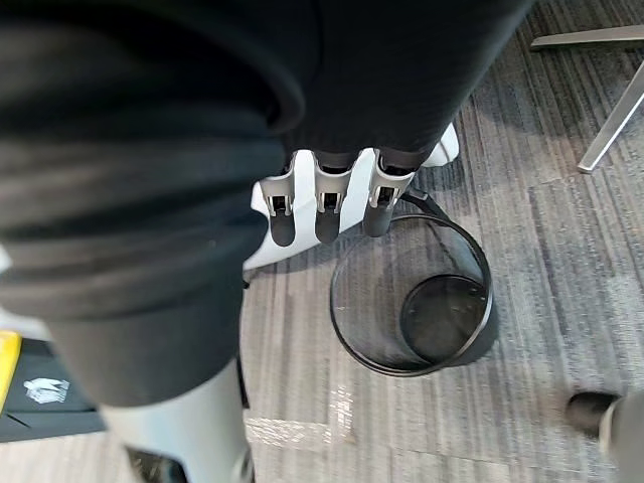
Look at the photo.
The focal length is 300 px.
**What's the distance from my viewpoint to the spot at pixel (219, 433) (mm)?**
About 71 mm

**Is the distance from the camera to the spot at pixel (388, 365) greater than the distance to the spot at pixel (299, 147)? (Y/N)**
Y

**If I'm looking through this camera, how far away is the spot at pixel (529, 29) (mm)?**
About 648 mm

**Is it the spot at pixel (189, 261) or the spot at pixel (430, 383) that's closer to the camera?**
The spot at pixel (189, 261)

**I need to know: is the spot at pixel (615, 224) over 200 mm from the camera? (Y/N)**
Y

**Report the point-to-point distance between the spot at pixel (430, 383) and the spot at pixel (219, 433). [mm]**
About 596 mm

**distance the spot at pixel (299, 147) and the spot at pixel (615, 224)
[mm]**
About 630 mm

